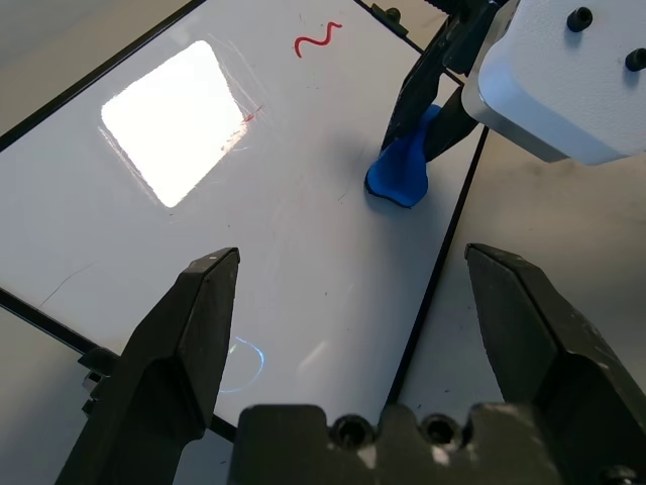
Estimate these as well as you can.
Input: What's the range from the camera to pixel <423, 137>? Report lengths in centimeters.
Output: 24.3cm
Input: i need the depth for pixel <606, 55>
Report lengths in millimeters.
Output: 110mm
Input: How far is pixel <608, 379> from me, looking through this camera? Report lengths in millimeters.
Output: 69mm
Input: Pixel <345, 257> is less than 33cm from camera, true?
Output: Yes
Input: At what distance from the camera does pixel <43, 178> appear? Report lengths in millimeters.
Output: 177mm
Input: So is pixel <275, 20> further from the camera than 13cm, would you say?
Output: Yes
